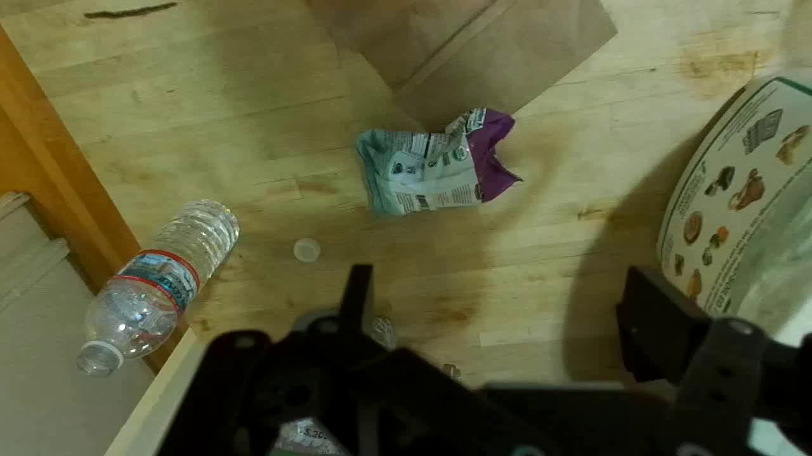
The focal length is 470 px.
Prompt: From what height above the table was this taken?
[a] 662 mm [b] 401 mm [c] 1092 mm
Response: [b]

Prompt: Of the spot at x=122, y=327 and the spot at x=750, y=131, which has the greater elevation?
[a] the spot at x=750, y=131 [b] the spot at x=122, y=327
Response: [b]

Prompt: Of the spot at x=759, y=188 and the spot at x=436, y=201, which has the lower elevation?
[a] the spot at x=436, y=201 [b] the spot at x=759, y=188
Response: [a]

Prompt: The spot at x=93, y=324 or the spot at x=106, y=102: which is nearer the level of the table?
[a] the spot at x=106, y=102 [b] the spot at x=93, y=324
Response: [a]

